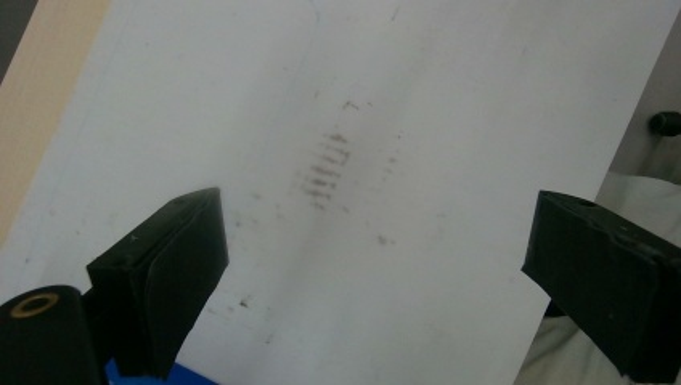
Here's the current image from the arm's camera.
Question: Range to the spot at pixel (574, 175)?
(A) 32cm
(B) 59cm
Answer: A

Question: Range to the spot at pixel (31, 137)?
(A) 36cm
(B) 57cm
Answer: A

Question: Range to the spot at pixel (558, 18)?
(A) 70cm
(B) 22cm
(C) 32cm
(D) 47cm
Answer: C

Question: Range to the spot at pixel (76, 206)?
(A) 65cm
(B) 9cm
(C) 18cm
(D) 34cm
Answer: D

